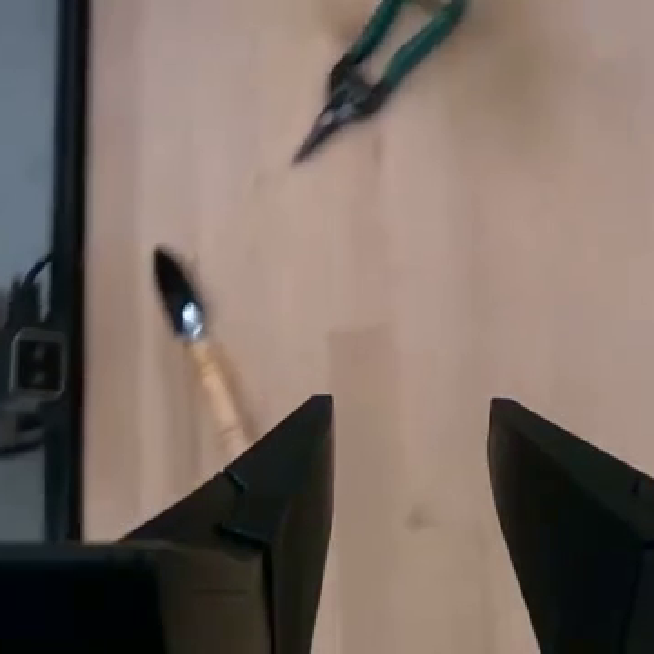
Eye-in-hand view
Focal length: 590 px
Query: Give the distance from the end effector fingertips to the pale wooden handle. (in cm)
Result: 29 centimeters
